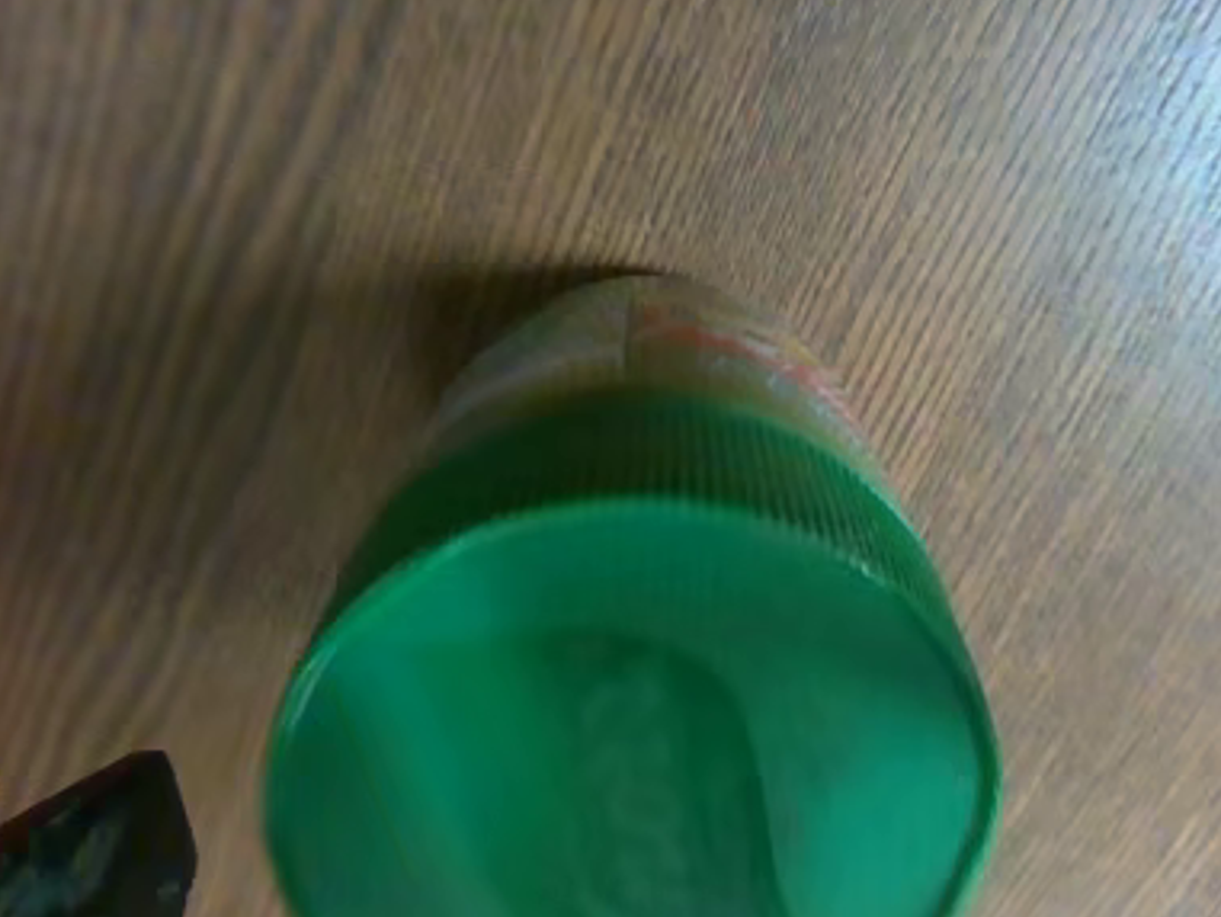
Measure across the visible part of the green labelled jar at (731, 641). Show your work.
True size ≈ 5.3 cm
Edge pixels: (315, 641), (959, 641)
Apparent size = 959 - 315 = 644 px
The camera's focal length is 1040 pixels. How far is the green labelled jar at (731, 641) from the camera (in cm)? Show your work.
Depth = focal length · true size / apparent size = 1040 · 5.3 / 644 = 8.6 cm
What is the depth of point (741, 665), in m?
0.087
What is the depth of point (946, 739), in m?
0.091
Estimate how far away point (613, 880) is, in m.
0.095
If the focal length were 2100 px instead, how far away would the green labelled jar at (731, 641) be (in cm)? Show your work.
Depth = focal length · true size / apparent size = 2100 · 5.3 / 644 = 17.3 cm
